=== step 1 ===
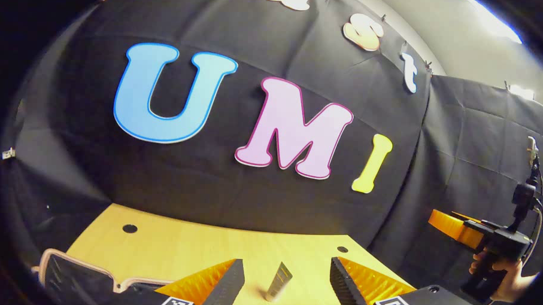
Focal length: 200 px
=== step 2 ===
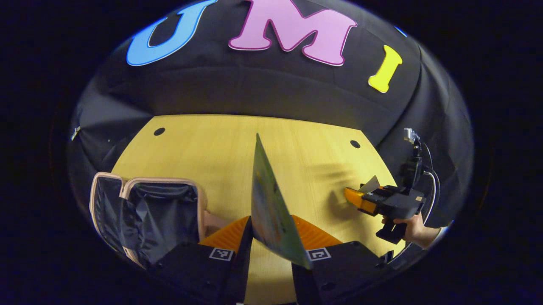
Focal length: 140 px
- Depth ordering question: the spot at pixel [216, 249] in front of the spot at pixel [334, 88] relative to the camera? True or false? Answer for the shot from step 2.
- True.
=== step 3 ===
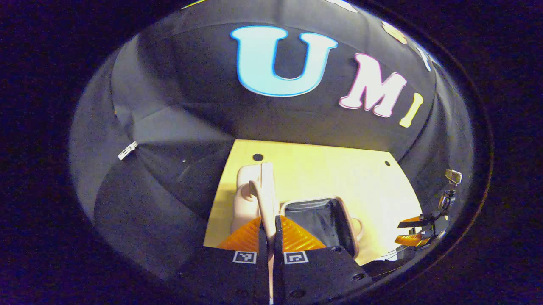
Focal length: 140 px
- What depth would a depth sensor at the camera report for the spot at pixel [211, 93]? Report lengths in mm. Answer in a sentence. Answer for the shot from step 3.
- The camera is 416 millimeters from the spot at pixel [211, 93].
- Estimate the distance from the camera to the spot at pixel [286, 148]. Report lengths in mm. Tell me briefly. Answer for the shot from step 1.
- 612 millimeters, roughly.
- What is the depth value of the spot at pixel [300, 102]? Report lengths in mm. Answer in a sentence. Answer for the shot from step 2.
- That's 447 millimeters.
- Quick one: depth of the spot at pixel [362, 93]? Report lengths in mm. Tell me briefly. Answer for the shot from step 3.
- Looks like 389 millimeters.
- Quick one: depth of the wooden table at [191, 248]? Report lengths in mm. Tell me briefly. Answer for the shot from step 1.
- Maybe 501 millimeters.
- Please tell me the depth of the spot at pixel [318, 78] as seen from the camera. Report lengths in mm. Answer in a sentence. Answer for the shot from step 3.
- The camera is 367 millimeters from the spot at pixel [318, 78].
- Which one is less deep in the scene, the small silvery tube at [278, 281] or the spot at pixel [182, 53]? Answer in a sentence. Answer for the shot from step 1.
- The small silvery tube at [278, 281] sits closer.
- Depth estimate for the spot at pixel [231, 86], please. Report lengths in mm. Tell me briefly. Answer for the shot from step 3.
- 397 millimeters, roughly.
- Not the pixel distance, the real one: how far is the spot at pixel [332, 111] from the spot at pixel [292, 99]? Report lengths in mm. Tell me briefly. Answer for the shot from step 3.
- Somewhere around 181 millimeters.
